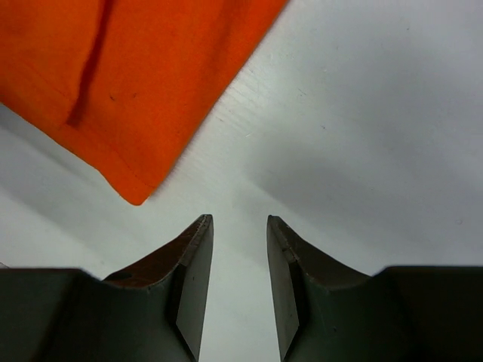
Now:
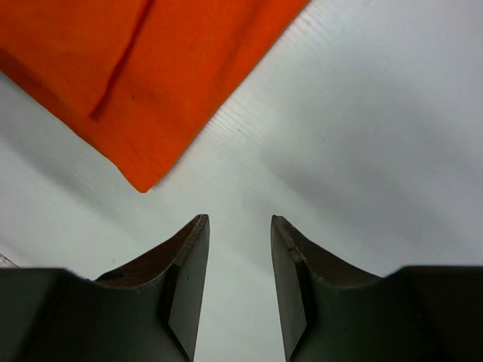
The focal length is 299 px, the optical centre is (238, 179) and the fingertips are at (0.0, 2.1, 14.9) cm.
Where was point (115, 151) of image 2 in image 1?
[101, 159]
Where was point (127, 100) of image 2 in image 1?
[106, 102]
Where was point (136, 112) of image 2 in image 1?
[119, 115]
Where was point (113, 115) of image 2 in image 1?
[93, 120]
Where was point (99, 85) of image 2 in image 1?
[70, 87]
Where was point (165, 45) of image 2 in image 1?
[141, 32]
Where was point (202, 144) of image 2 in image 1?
[196, 148]
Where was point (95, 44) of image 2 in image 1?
[58, 37]
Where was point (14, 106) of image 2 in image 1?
out of view
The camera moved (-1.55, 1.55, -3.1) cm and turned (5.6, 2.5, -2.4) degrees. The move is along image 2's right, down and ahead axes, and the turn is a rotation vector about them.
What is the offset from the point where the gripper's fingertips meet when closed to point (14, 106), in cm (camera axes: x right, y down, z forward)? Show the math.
Match in image 1: out of view, so can't triangulate
Depth by eye ≈ 22.7 cm
Right of the camera ≈ -17.3 cm
Down from the camera ≈ -5.7 cm
From the fingertips = (right, down, depth) - fingertips = (-17.3, -5.7, 22.7) - (0.0, 2.1, 14.9) = (-17.3, -7.8, 7.8) cm
Between the fingers? no
